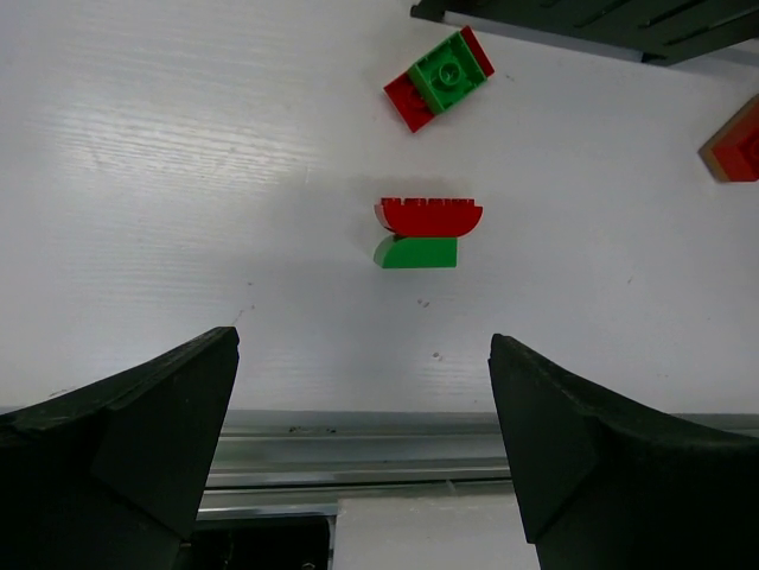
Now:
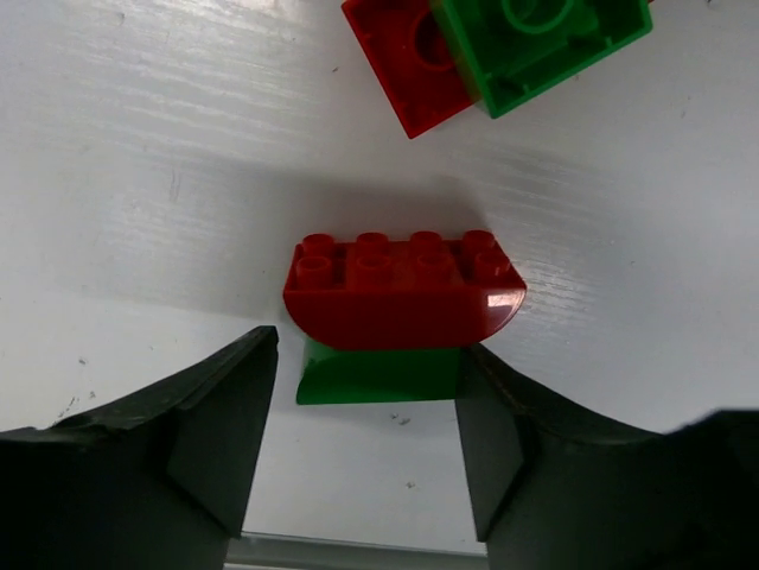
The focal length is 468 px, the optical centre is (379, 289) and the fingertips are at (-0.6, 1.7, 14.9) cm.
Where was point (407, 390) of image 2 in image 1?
[434, 260]
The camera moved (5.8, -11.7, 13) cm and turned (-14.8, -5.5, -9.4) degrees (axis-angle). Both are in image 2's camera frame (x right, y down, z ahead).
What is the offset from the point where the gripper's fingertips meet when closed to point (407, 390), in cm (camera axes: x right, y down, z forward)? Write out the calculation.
Same point in image 1: (434, 260)
Lens distortion: small
With the camera's turn undone = (434, 260) rotated by (14.8, 5.5, 9.4) degrees = (499, 147)
Shift in y = 147 - 390 = -243 px
Pixels from centre = 147 - 289 = -142 px
Depth = (focal length * move down - pixels from centre * move ahead) / shift = (468 * (-11.7) - (-142) * 13) / (-243) = (-5475.6 - (-1846)) / (-243) = -3629.6 / (-243) = 14.9 cm
Right of the camera = (x - centre x) * depth / focal length = (407 - 379) * 14.9 / 468 = 0.9 cm
Down from the camera = (y - centre y) * depth / focal length = (390 - 289) * 14.9 / 468 = 3.2 cm
Offset = (right, down, depth) - fingertips = (0.9, 3.2, 14.9) - (-0.6, 1.7, 14.9) = (1.5, 1.5, 0.0) cm
Between the fingers? yes
